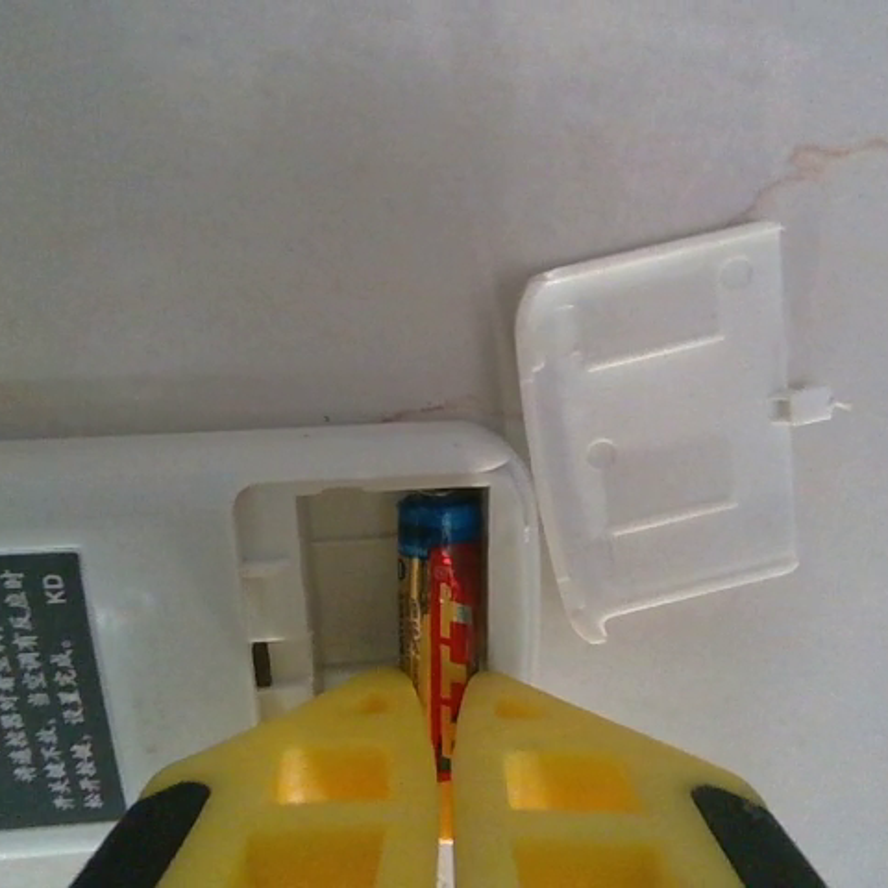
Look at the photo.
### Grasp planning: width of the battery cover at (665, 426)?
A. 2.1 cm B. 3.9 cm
B

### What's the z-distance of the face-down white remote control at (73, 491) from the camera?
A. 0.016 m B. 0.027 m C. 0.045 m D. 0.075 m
D

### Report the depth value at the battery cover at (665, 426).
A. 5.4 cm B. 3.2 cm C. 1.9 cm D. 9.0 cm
D

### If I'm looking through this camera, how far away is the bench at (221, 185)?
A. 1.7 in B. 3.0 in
B

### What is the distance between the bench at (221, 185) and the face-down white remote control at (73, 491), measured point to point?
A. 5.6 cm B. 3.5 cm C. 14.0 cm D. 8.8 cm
B

